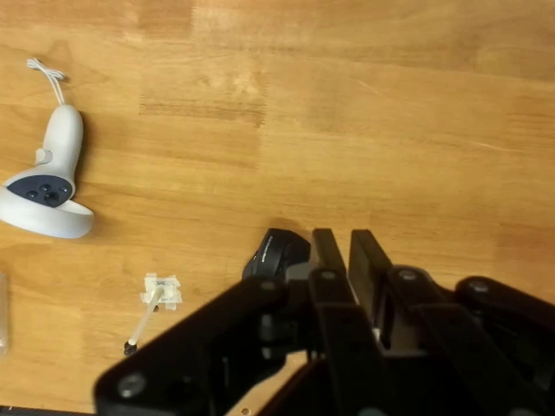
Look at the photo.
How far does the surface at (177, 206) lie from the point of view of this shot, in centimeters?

The surface at (177, 206) appears at a camera distance of 48.2 cm.

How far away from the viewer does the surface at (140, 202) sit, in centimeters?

The surface at (140, 202) has a depth from the camera of 48.0 cm.

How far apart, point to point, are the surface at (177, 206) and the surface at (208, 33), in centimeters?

The actual distance between the surface at (177, 206) and the surface at (208, 33) is close to 19.0 cm.

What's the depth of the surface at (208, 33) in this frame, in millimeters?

Looking through the camera, the surface at (208, 33) is about 445 mm away.

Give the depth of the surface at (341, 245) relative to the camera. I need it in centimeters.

Looking through the camera, the surface at (341, 245) is about 49.5 cm away.

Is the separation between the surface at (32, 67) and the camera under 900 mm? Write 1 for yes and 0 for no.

1

